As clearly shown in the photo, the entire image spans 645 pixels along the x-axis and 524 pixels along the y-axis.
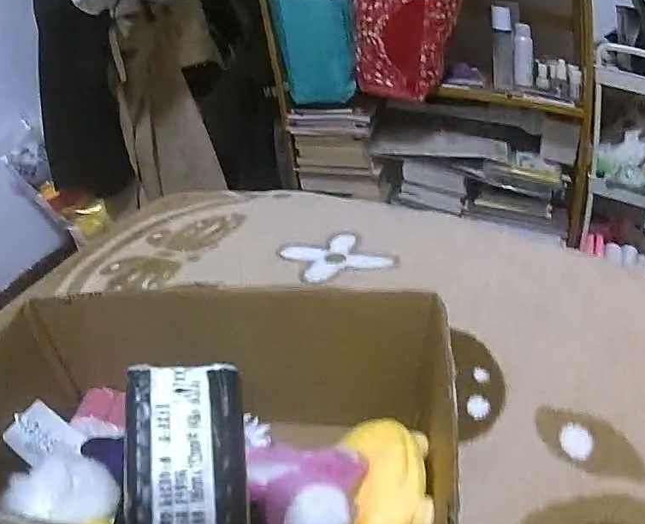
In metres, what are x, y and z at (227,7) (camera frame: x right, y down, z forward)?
(-0.195, -0.649, 1.207)

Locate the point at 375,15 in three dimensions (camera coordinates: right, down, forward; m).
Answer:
(0.127, -0.486, 0.962)

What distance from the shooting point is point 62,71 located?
1012mm

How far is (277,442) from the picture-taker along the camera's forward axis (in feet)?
1.050

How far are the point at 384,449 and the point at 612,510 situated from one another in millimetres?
170

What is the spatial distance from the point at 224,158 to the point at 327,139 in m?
0.252

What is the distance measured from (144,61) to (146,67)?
0.053ft

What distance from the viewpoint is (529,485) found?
0.943 ft

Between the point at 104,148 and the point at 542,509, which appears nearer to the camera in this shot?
the point at 542,509

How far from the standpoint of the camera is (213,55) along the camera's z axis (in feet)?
3.877

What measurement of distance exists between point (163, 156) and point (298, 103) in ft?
1.133

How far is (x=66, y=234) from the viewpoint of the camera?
4.501 feet

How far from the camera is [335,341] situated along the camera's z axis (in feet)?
0.930

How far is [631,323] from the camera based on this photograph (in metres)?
0.417

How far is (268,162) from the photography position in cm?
132.0

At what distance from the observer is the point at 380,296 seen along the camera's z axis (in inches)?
10.44

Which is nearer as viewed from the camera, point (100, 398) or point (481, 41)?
point (100, 398)

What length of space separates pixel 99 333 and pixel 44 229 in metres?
1.176

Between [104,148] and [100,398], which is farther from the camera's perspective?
[104,148]

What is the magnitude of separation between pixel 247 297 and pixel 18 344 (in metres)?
0.144

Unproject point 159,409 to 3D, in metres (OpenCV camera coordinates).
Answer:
(-0.028, 0.026, 0.086)

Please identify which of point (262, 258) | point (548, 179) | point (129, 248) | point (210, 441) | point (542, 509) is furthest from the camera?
point (548, 179)

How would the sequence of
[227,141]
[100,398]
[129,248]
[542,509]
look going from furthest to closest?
[227,141] > [129,248] > [100,398] > [542,509]
